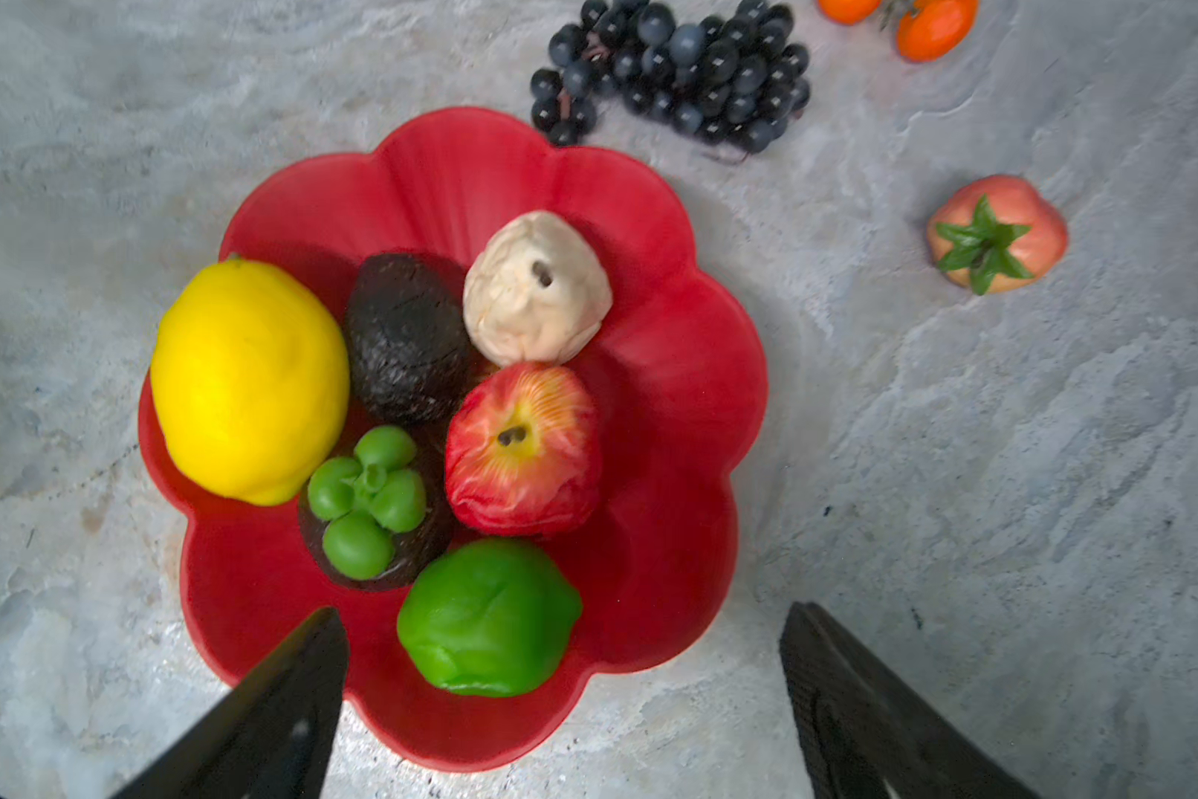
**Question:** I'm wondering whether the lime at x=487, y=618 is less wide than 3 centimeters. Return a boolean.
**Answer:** false

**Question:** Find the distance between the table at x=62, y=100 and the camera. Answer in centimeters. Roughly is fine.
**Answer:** The table at x=62, y=100 sits about 30 centimeters away.

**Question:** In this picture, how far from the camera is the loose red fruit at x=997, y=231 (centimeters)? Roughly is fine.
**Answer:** 25 centimeters.

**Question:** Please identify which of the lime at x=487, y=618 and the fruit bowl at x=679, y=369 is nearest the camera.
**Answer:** Going with the lime.

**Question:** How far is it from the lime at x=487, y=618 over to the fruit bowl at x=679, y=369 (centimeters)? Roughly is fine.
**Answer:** Around 13 centimeters.

